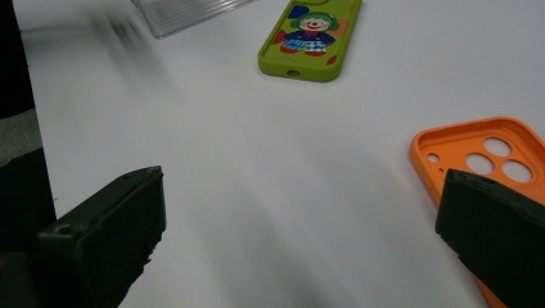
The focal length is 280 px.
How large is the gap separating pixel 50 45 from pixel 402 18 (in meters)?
0.403

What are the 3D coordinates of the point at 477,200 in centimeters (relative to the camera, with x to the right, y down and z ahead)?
(5.6, 1.2, 7.5)

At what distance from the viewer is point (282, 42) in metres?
0.262

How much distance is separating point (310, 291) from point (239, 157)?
0.329ft

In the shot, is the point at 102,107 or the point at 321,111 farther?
the point at 102,107

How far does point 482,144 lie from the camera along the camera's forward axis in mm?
184

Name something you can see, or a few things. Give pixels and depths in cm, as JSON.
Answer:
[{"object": "tray", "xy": [185, 13], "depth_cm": 33.9}]

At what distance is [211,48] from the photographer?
290 millimetres

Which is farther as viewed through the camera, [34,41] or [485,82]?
[34,41]

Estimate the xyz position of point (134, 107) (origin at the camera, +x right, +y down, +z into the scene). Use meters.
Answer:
(-0.123, -0.043, 0.248)

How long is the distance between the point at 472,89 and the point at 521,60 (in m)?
0.057

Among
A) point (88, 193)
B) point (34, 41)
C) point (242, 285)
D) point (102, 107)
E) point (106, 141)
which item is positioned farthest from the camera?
point (34, 41)

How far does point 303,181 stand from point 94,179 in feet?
0.509

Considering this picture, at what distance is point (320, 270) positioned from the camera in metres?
0.151

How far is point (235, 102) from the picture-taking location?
237 millimetres

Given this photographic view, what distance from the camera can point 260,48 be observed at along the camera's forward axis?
28.3 centimetres

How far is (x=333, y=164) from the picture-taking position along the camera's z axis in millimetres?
190

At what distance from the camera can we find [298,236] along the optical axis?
0.164 m
